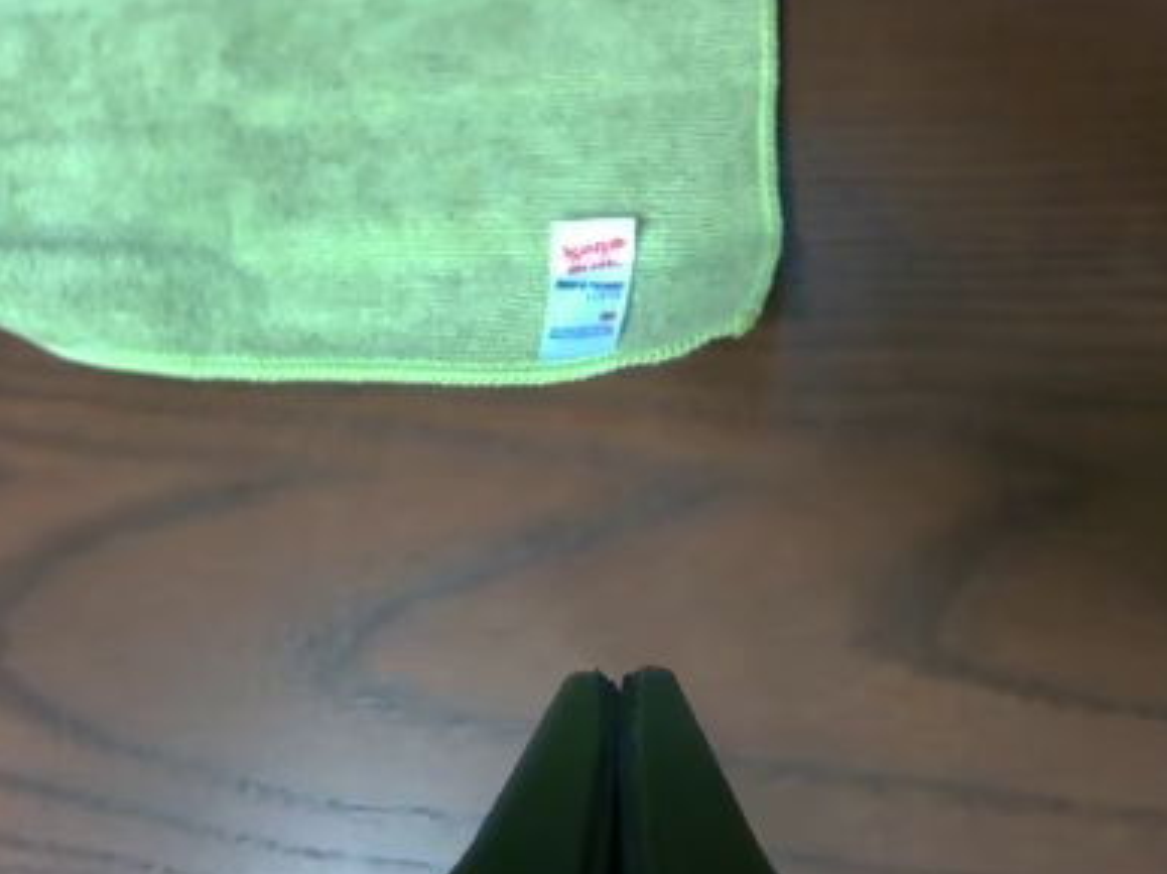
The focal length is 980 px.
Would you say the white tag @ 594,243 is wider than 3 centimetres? No
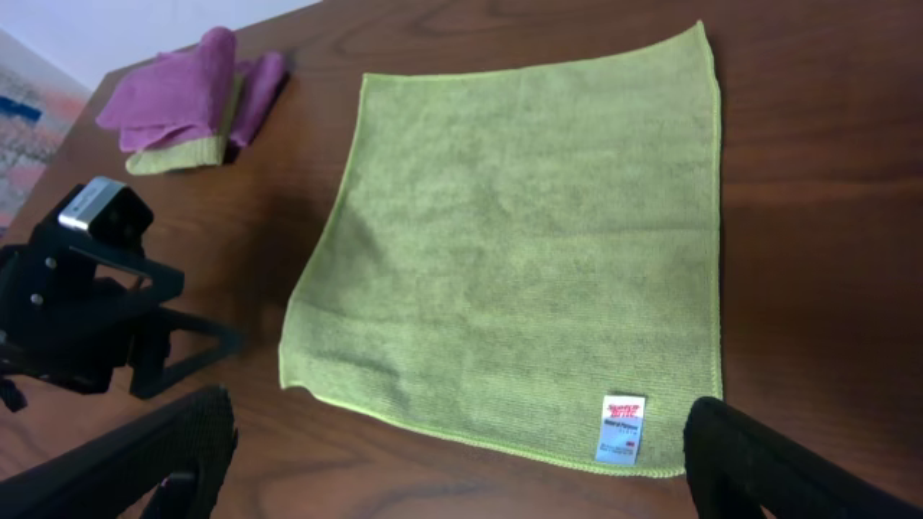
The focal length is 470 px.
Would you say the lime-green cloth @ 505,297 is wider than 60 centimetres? No
